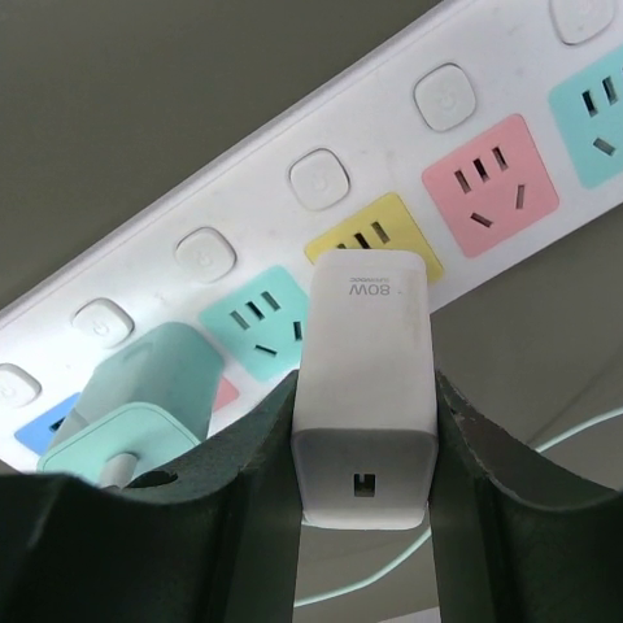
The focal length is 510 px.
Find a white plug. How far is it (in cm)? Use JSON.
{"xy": [364, 440], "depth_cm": 10.8}
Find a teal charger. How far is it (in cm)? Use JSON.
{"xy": [144, 403], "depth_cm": 13.1}
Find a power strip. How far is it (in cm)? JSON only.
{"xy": [508, 120], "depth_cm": 14.5}
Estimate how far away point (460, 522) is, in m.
0.087
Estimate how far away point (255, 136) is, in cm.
14.8
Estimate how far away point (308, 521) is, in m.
0.127
